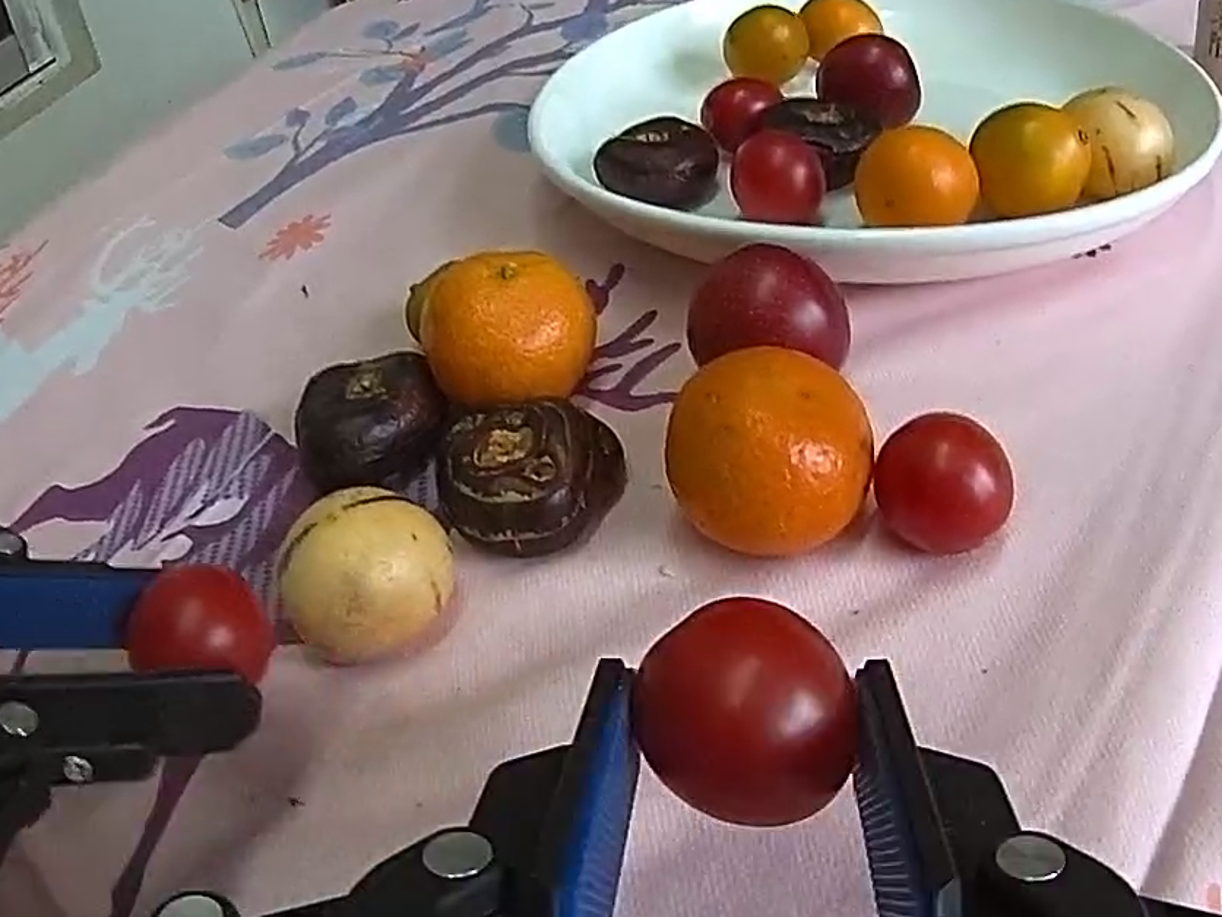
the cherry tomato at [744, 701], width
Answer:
Around 0.028 metres.
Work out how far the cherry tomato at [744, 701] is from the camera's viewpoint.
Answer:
Around 0.107 metres.
